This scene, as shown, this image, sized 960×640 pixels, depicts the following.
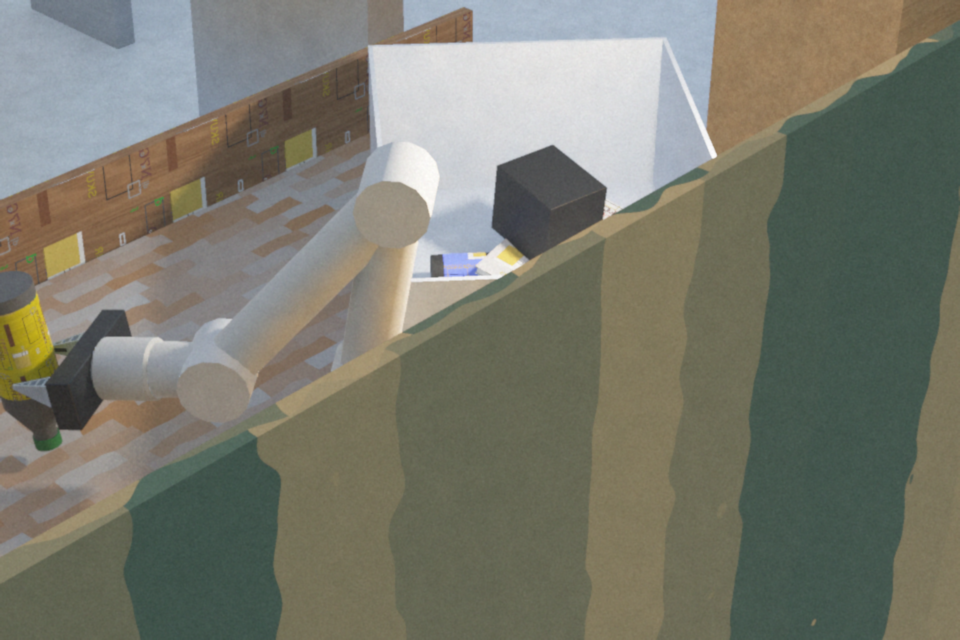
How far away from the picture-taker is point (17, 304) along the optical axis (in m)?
1.89

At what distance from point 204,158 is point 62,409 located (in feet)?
2.34

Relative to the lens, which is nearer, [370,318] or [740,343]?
[740,343]

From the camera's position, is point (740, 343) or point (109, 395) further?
point (109, 395)

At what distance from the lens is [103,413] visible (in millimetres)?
2103

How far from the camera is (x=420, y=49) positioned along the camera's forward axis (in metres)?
2.44

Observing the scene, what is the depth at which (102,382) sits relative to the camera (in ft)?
6.25

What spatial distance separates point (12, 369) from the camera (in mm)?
1923

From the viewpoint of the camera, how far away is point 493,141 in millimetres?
2521

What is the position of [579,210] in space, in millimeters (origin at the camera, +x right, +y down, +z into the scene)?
(122, -134, 2243)

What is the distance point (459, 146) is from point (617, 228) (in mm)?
1122

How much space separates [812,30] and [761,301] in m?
2.23

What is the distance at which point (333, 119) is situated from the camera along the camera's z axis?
2686 millimetres

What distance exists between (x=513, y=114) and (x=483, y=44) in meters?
0.11

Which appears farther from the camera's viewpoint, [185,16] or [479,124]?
[185,16]

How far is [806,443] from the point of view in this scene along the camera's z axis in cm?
182.3

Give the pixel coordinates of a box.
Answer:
(544, 200)

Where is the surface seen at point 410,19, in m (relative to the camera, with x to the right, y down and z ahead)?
(-0.203, -0.877, 5.360)
